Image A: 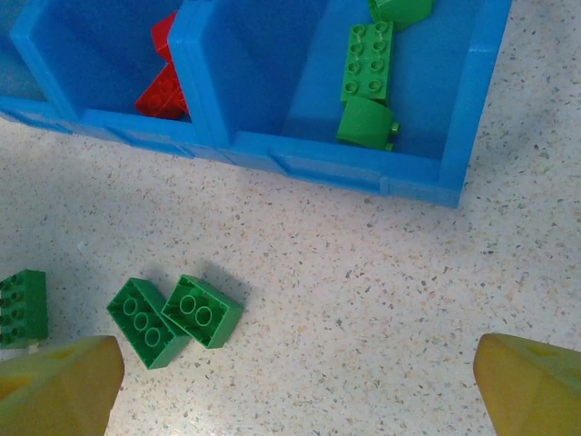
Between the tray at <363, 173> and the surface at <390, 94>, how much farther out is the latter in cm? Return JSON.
{"estimate_cm": 6.0}
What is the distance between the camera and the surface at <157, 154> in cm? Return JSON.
{"estimate_cm": 32.8}
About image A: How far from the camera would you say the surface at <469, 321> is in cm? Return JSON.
{"estimate_cm": 20.6}
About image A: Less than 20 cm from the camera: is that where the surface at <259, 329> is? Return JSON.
{"estimate": false}
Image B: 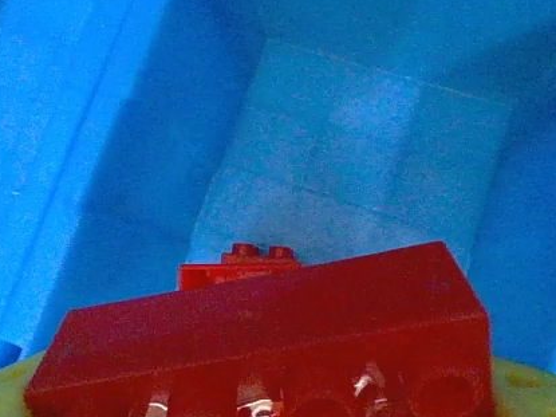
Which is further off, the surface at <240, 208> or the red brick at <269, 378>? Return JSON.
{"estimate": "surface at <240, 208>"}
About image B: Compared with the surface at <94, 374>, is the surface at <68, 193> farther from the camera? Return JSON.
{"estimate": true}
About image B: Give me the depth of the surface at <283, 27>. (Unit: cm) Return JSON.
{"estimate_cm": 24.4}
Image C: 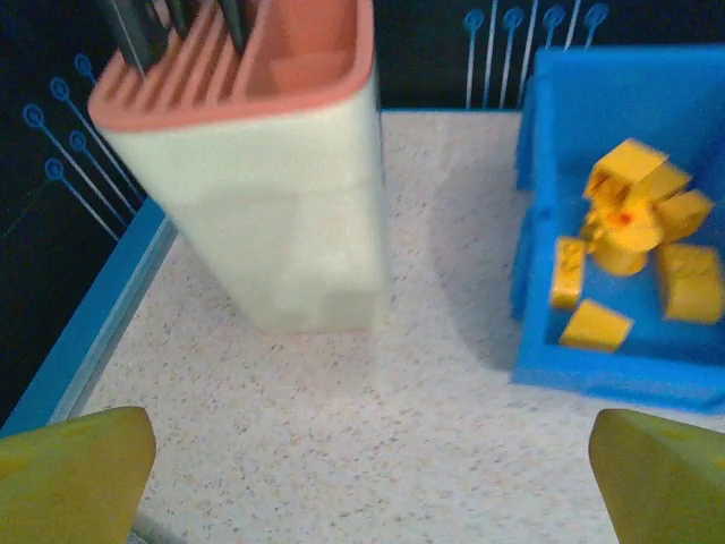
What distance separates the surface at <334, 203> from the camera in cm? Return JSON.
{"estimate_cm": 22.5}
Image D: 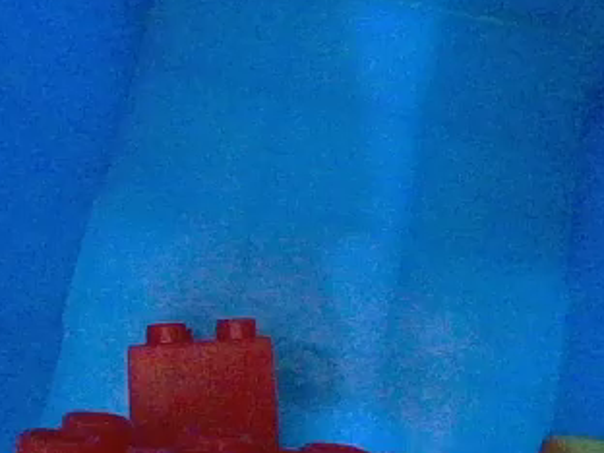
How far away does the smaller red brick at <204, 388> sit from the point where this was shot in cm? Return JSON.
{"estimate_cm": 15.7}
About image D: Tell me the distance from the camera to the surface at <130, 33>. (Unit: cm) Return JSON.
{"estimate_cm": 19.7}
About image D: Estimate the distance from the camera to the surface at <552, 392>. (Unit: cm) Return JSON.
{"estimate_cm": 19.8}
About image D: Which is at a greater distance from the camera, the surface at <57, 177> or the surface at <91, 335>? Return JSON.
{"estimate": "surface at <91, 335>"}
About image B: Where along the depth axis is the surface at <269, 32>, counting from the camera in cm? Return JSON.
{"estimate_cm": 25.5}
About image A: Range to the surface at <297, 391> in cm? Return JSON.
{"estimate_cm": 22.9}
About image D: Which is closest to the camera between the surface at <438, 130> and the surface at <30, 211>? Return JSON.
{"estimate": "surface at <30, 211>"}
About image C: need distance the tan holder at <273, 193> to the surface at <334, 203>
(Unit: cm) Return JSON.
{"estimate_cm": 3.1}
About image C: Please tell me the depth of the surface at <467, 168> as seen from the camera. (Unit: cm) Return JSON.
{"estimate_cm": 42.9}
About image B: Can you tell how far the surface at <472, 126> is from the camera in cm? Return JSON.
{"estimate_cm": 24.8}
